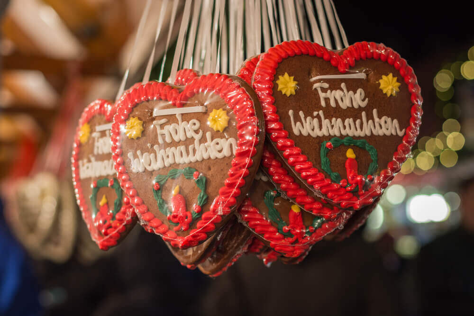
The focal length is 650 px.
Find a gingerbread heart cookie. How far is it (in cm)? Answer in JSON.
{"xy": [188, 153], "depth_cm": 51.7}
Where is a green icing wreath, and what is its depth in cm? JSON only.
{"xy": [278, 217], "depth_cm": 54.6}
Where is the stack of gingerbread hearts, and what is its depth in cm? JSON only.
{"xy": [243, 168], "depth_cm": 50.2}
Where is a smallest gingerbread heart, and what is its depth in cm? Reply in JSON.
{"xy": [100, 177], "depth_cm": 59.6}
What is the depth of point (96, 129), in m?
0.600
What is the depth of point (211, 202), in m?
0.512
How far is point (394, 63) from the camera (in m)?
0.559
